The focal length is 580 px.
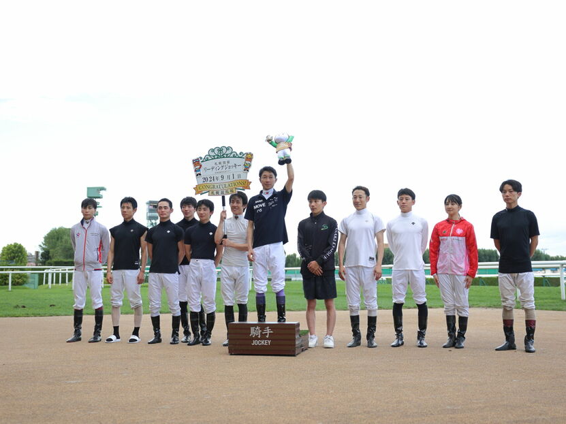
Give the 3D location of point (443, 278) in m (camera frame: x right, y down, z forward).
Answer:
(2.17, 0.90, 7.77)

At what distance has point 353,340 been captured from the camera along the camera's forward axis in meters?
7.66

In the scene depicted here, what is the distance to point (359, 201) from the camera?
7.96m

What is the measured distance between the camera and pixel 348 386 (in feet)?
15.6

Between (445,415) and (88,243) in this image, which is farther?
(88,243)

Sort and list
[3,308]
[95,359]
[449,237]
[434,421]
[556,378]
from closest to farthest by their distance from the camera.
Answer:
1. [434,421]
2. [556,378]
3. [95,359]
4. [449,237]
5. [3,308]

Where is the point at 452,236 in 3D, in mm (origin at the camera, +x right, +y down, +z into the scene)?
(2274, 329, 7727)

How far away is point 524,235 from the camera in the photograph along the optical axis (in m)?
7.30

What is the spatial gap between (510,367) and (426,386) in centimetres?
147

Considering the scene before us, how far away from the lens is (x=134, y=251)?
863cm

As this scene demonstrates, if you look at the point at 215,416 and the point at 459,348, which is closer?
the point at 215,416

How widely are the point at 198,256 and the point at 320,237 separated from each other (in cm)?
182

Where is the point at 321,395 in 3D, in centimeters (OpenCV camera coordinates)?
(29, 141, 446)

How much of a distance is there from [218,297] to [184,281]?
35.5ft

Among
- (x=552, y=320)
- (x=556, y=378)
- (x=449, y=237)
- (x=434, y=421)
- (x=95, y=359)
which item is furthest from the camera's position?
(x=552, y=320)

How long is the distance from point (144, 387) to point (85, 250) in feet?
14.5

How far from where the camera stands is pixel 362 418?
12.3ft

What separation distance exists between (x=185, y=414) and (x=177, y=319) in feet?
14.6

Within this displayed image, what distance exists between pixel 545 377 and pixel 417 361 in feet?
4.57

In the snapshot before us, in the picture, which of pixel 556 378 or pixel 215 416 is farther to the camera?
pixel 556 378

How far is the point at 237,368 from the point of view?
5.80 meters

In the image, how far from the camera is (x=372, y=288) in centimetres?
773

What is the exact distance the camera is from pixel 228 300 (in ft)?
26.5
